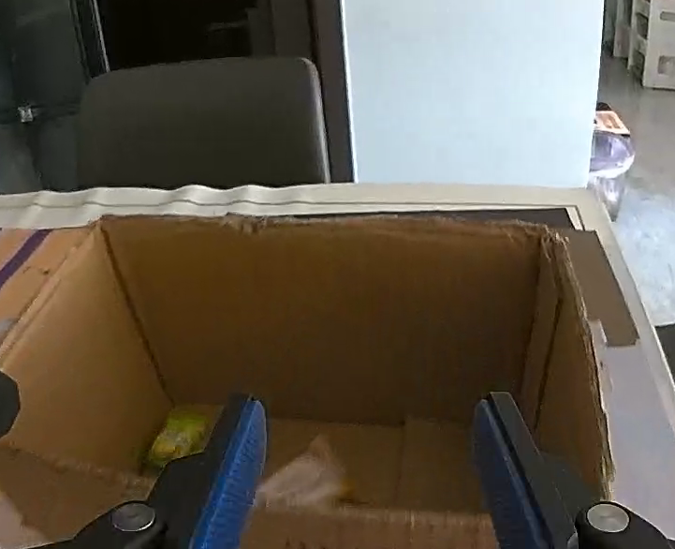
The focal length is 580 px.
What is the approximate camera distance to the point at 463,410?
323 millimetres

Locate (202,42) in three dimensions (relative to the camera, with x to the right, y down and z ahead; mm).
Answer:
(-827, -1385, 3218)

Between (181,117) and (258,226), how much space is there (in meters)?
0.528

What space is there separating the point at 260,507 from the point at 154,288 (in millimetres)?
185

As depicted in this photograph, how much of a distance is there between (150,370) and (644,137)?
2706mm

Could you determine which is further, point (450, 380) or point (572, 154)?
point (572, 154)

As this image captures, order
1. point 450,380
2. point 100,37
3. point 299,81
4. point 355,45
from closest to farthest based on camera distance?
point 450,380 → point 299,81 → point 355,45 → point 100,37

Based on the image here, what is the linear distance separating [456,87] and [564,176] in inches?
14.23

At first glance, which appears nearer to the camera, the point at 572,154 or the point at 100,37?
the point at 572,154

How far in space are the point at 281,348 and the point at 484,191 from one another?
35.8cm

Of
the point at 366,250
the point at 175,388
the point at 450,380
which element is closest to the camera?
the point at 366,250

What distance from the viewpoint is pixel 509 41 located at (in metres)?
1.188

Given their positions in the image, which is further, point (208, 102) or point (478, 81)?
point (478, 81)

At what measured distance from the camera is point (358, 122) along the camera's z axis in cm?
136.6

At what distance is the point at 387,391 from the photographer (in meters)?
0.323

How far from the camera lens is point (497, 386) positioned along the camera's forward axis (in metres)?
0.306

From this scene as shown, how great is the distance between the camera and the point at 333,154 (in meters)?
1.422

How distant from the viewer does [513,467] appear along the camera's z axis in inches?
3.64

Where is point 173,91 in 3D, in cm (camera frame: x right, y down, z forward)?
(-22.4, -24.5, 73.3)

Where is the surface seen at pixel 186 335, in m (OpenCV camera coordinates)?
(-0.087, 0.036, 0.326)

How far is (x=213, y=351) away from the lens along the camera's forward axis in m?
0.329

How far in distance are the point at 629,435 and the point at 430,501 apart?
0.453ft

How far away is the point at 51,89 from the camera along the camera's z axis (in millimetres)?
1616
